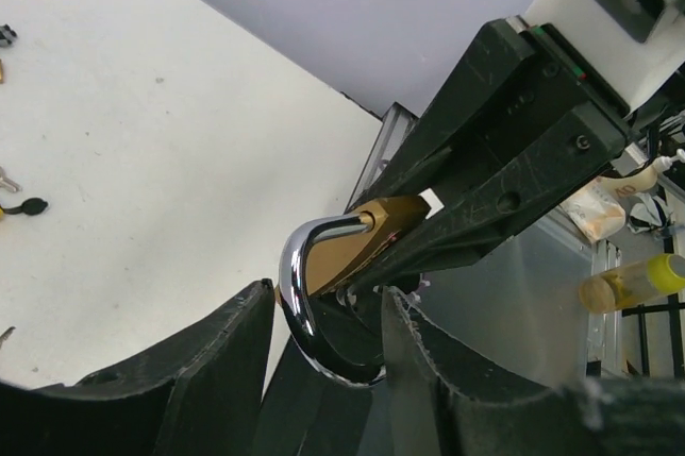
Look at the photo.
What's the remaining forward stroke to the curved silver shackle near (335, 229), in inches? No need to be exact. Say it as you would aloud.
One inch
